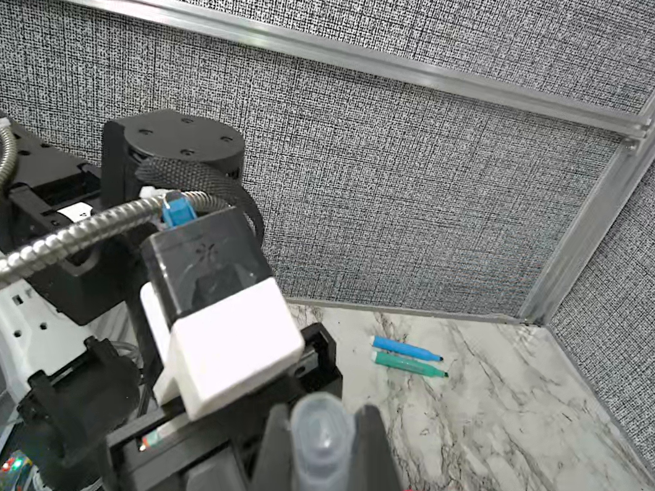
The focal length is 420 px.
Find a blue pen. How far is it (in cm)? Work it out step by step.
Position in the image: (385, 344)
Edge pixels: (370, 340), (441, 359)
Apparent size = sqrt((441 - 370)**2 + (359 - 340)**2) = 73 px
Real size ~ 11.9 cm
Depth = focal length * real size / apparent size = 420 * 11.9 / 73 = 68.5 cm
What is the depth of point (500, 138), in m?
0.698
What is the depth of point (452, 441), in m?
0.562
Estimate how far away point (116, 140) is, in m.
0.204
